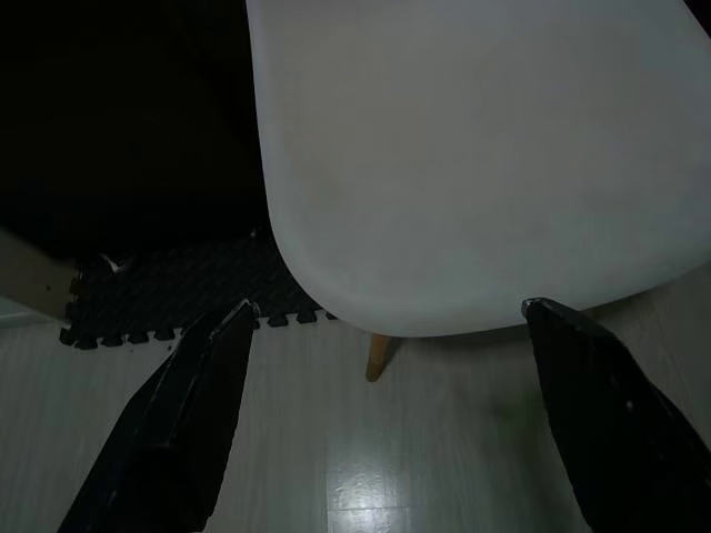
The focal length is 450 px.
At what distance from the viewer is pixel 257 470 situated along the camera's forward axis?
2.473ft

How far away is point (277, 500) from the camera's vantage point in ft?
2.392

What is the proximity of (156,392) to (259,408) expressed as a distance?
0.771 meters

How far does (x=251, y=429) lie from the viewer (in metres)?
0.783

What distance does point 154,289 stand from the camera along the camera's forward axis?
0.904 metres

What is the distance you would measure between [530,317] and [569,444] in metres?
0.032

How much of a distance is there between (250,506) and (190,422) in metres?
0.769

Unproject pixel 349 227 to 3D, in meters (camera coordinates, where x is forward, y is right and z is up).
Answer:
(0.355, -0.007, 0.031)

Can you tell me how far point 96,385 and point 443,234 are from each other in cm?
83.8

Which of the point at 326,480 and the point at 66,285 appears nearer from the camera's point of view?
the point at 326,480

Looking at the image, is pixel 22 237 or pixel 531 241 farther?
pixel 22 237

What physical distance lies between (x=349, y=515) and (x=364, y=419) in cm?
14.6

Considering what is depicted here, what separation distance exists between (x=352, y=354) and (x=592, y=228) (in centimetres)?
54.3

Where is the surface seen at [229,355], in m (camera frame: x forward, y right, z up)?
(0.090, -0.026, -0.018)

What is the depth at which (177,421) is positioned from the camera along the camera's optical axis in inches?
2.71

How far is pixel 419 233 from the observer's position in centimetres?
34.5

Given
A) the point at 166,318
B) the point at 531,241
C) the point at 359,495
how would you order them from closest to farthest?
the point at 531,241
the point at 359,495
the point at 166,318

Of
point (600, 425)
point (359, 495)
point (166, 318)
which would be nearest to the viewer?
point (600, 425)

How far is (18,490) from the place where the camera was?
83.3cm

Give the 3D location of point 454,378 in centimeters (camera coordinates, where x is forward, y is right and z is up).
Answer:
(76.2, 16.3, -18.9)

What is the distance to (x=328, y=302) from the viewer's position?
346mm

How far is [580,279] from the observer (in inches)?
13.00

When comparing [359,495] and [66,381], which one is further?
[66,381]
